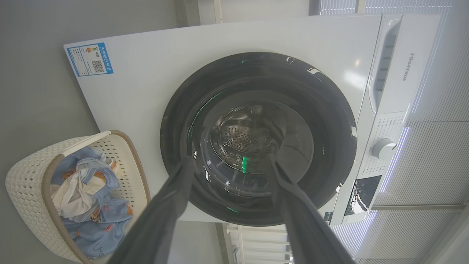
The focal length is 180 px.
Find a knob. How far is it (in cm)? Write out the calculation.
Pixel: (384, 148)
Endpoints: (378, 159), (390, 139)
Span in the image = √((390 - 378)² + (159 - 139)²) = 23 px
Actual span ≈ 5.3 cm
Depth = focal length × actual span / span in the image = 180 × 5.3 / 23 = 41.5 cm
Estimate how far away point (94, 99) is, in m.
0.46
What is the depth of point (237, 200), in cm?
52.0
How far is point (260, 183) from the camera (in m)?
0.54
